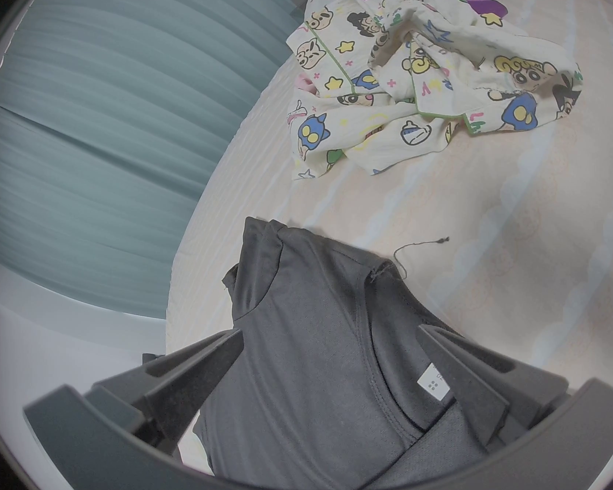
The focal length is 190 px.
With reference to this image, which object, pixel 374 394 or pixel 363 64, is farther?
pixel 363 64

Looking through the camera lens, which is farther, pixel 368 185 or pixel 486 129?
pixel 368 185

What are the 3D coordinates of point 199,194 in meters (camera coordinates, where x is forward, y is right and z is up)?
(1.371, -0.846, 0.387)

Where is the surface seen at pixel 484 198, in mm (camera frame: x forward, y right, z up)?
(97, 123, 31)

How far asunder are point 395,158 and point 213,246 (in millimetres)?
499

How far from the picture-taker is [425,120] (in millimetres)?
126

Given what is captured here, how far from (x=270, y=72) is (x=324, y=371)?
158.9cm

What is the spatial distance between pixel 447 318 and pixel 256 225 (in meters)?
0.277

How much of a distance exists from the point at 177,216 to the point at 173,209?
71mm

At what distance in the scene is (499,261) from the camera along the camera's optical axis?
8.4 cm

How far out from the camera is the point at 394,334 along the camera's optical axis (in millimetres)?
121

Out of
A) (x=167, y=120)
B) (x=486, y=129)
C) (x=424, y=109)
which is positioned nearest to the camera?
(x=486, y=129)

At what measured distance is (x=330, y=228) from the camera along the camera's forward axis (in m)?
0.200

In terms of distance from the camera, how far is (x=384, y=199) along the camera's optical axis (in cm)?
15.9

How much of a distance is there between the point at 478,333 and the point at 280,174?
0.335 meters

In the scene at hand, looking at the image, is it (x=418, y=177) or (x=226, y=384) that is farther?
(x=226, y=384)

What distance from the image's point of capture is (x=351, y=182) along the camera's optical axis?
194 millimetres

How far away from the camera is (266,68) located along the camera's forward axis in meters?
0.994

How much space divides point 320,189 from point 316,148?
5.8 cm

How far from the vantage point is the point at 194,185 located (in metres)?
1.309

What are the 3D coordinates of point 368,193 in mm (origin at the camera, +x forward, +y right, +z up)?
(174, 60, 49)

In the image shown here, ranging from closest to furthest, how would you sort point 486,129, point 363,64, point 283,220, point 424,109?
point 486,129
point 424,109
point 363,64
point 283,220

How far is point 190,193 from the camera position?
1337 millimetres
